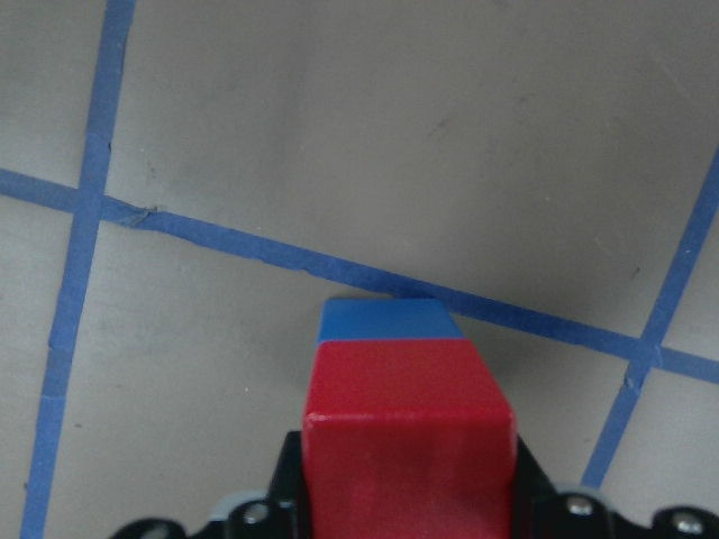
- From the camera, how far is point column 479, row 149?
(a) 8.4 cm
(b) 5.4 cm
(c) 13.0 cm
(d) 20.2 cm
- (d)
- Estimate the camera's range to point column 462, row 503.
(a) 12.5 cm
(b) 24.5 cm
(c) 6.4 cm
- (a)
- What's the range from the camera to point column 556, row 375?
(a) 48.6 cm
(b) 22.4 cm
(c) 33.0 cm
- (b)
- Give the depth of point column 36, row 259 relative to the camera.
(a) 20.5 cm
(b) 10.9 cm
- (a)
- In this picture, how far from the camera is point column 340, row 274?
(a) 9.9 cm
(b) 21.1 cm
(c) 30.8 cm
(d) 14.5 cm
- (b)
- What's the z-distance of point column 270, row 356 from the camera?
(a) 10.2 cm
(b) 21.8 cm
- (b)
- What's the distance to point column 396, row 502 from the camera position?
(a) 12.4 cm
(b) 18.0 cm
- (a)
